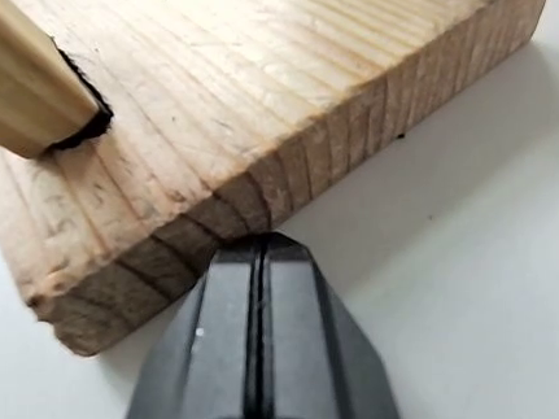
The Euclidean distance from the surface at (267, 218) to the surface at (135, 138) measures 37 mm.
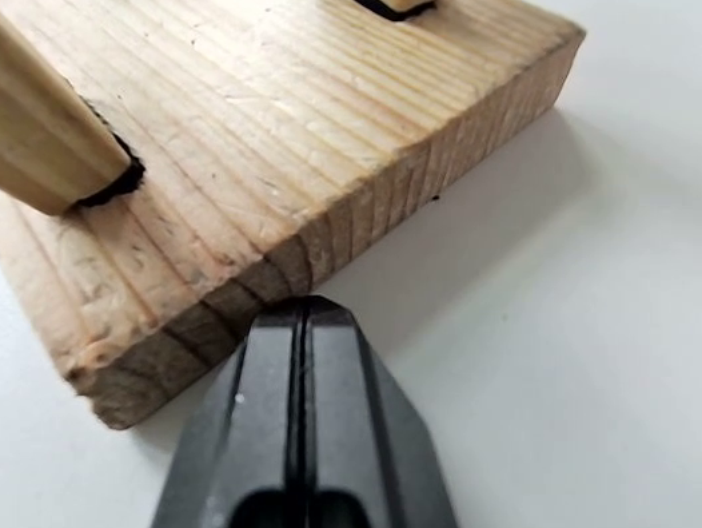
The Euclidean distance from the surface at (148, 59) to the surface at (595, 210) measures 137 mm.
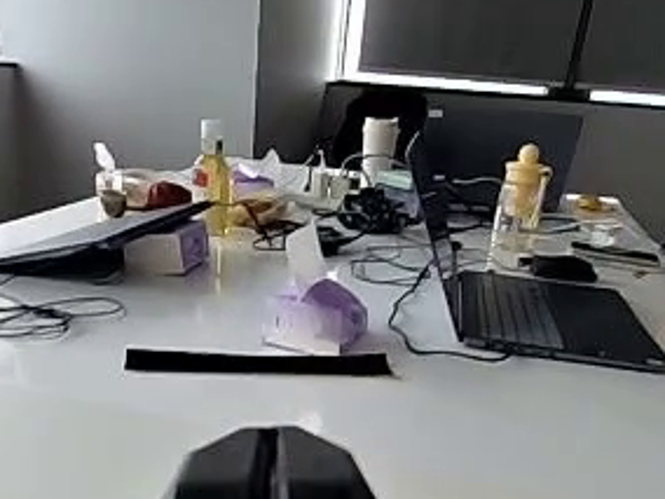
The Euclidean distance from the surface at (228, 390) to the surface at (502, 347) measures 345 mm.
